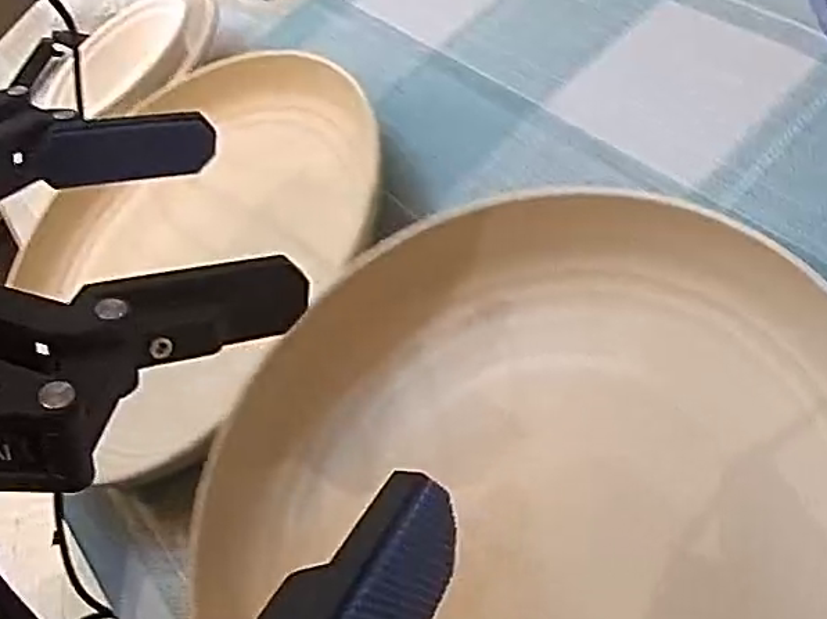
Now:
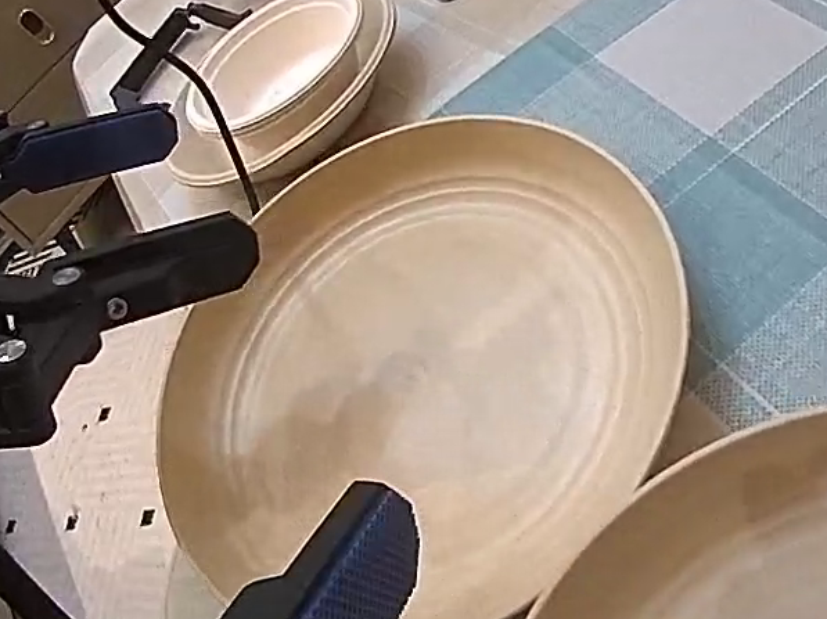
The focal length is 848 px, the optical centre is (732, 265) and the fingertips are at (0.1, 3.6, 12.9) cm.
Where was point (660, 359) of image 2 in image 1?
[352, 216]
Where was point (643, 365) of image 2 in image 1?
[343, 226]
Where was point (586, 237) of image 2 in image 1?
[321, 137]
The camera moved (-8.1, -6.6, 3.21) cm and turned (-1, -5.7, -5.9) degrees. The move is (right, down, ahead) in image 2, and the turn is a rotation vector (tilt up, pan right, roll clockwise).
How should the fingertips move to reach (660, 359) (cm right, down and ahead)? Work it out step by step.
Match in image 1: (352, 216)
Lens distortion: too large to triangulate
Depth by eye ≈ 27.3 cm
Right of the camera = (x − centre x) × depth / focal length = (660 − 732) × 27.3 / 848 = -2.3 cm
Down from the camera = (y − centre y) × depth / focal length = (359 − 265) × 27.3 / 848 = 3.0 cm
From the fingertips = (right, down, depth) − fingertips = (-2.3, 3.0, 27.3) − (0.1, 3.6, 12.9) = (-2.4, -0.6, 14.4) cm
Would the fingertips close on that exact spot? no
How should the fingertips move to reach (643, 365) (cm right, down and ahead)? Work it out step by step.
Match in image 1: (343, 226)
Lens distortion: too large to triangulate
Depth by eye ≈ 28.0 cm
Right of the camera = (x − centre x) × depth / focal length = (643 − 732) × 28.0 / 848 = -2.9 cm
Down from the camera = (y − centre y) × depth / focal length = (365 − 265) × 28.0 / 848 = 3.3 cm
From the fingertips = (right, down, depth) − fingertips = (-2.9, 3.3, 28.0) − (0.1, 3.6, 12.9) = (-3.0, -0.3, 15.1) cm
Would the fingertips close on that exact spot? no
